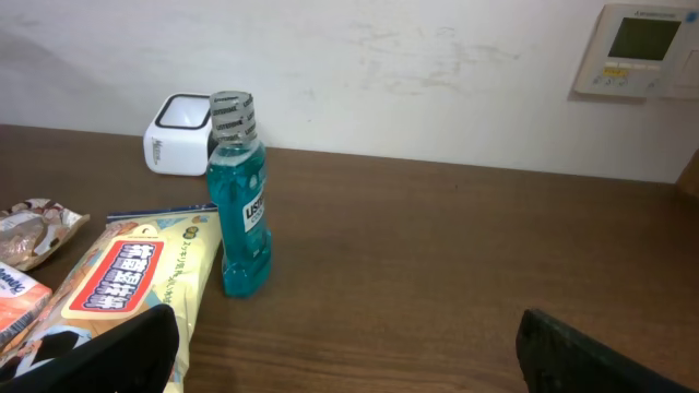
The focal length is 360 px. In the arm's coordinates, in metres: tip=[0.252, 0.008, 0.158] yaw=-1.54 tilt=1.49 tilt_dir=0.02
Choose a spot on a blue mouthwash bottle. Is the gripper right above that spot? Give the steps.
Blue mouthwash bottle: at (241, 197)
Going straight down, the gripper lands: below the image
Gap right in the image ≈ -0.078 m
Gap up in the image ≈ 0.174 m
Image right, in the arm's axes = (cos(yaw), sin(yaw)) = (cos(-1.54), sin(-1.54)) = (0.031, -1.000)
Image up, in the arm's axes = (-sin(yaw), cos(yaw)) = (1.000, 0.031)
Move = gap right · image right + gap up · image up = -0.078 · (0.031, -1.000) + 0.174 · (1.000, 0.031) = (0.172, 0.083) m
Goal = tip + move = (0.252, 0.008) + (0.172, 0.083) = (0.424, 0.091) m
Length of the move = √(0.172² + 0.083²) = 0.191 m
Lined up (within 0.02 m)? 0.191 ≥ 0.02, so no
